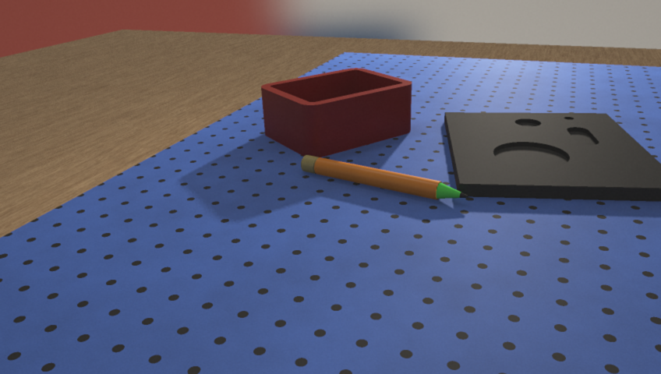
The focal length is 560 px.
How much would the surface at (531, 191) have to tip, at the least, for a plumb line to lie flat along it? Approx. 0 deg
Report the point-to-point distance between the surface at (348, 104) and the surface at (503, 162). Approx. 5.0 inches
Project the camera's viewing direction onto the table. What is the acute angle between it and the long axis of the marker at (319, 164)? Approx. 58 deg
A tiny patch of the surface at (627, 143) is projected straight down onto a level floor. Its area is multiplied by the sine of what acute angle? Approx. 90 deg
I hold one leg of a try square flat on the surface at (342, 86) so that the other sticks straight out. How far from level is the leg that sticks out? Approx. 0 deg
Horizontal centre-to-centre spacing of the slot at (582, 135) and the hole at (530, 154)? Approx. 2.5 inches
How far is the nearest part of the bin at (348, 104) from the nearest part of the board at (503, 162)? Approx. 1.2 inches
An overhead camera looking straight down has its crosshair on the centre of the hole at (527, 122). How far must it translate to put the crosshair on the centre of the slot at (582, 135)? Approx. 1.9 inches
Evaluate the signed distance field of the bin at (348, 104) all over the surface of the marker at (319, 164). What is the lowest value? Approx. 0.8 inches
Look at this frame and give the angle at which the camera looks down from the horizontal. Approx. 24 deg
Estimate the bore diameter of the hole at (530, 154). Approx. 2.1 inches
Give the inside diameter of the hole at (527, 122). Approx. 0.8 inches
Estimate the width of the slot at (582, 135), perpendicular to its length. Approx. 0.7 inches
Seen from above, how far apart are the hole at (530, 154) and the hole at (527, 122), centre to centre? Approx. 3.0 inches
